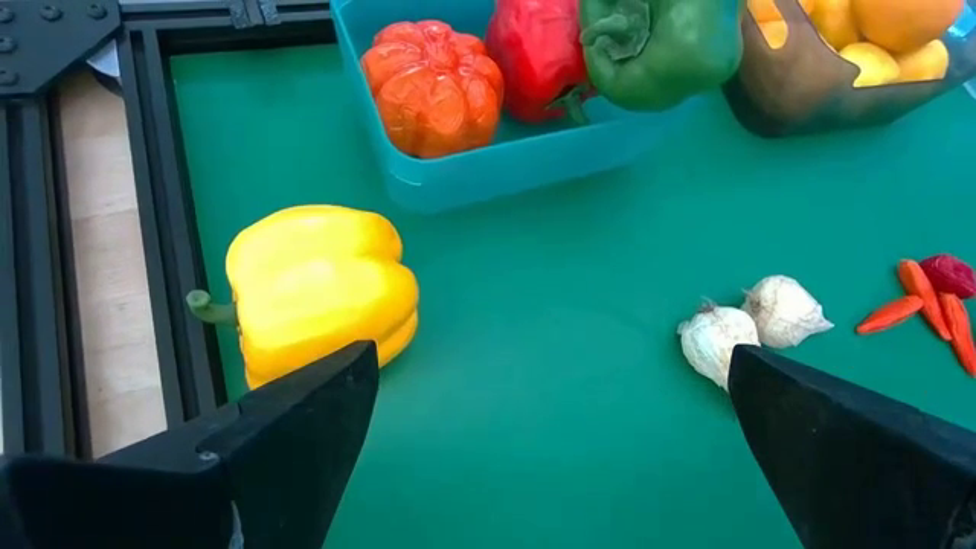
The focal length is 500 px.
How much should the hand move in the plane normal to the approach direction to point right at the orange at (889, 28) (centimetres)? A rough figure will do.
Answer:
28 to the right, then 11 up
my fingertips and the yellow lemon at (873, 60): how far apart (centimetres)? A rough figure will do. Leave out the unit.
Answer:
41
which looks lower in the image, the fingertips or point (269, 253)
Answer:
the fingertips
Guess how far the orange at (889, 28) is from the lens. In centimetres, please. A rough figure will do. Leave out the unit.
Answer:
35
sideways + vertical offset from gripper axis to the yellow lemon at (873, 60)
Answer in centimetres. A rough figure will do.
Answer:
27 to the right, then 8 up
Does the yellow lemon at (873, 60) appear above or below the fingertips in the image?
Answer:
above
